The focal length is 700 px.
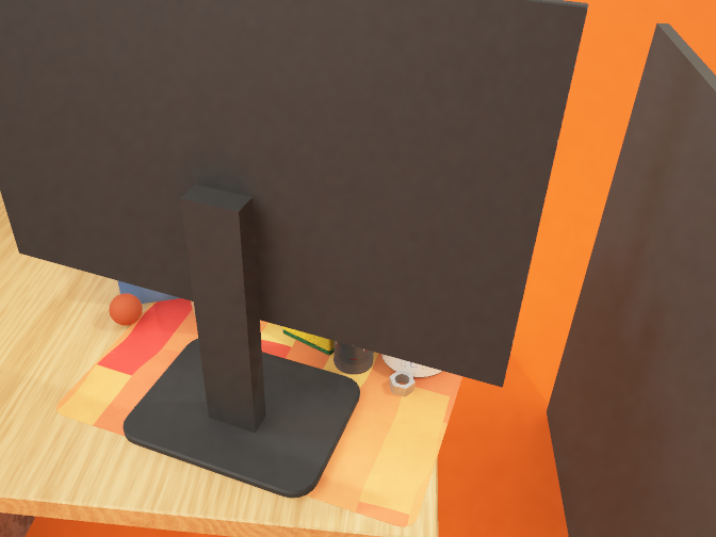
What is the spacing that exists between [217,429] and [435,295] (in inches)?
11.67

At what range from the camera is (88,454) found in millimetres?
711

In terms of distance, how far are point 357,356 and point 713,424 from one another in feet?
1.470

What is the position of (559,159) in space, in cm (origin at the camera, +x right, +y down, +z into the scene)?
(80.6, -43.6, 281.6)

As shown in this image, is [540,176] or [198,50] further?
[198,50]

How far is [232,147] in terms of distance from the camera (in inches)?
22.40

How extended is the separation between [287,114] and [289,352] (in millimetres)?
380

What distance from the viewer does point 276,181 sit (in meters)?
0.573

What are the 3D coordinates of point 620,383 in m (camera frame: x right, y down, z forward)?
(0.448, 0.196, 1.206)

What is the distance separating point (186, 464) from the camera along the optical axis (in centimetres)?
70.6

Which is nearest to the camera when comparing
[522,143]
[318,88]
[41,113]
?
[522,143]

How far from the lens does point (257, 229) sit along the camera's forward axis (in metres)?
0.609

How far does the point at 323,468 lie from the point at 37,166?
0.403 meters

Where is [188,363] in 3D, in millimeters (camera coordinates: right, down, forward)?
(-197, 110, 807)

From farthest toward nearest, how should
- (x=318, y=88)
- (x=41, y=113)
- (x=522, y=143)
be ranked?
(x=41, y=113), (x=318, y=88), (x=522, y=143)

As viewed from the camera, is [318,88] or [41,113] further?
[41,113]

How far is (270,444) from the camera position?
2.352ft

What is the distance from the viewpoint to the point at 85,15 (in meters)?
0.548

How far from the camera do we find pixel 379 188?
54.2 cm

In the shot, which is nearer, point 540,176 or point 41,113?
point 540,176

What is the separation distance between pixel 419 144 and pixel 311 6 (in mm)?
121

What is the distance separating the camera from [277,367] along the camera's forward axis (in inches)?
31.82

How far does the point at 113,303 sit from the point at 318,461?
335mm
